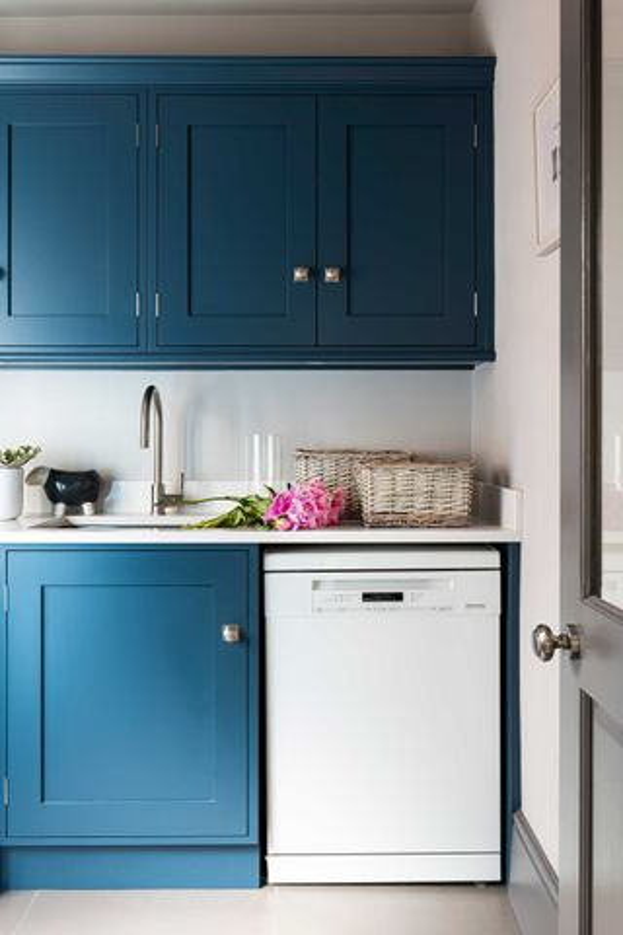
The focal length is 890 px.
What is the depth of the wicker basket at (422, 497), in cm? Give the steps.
Endpoints: (357, 491), (474, 491)
Actual size ≈ 31.7 cm
Apparent size = 474 - 357 = 117 px
Depth = focal length × actual size / apparent size = 890 × 31.7 / 117 = 241.1 cm
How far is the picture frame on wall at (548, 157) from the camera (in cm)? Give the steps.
Endpoints: (547, 91), (545, 255)
Actual size ≈ 35.7 cm
Apparent size = √((547 - 545)² + (255 - 91)²) = 164 px
Depth = focal length × actual size / apparent size = 890 × 35.7 / 164 = 193.7 cm
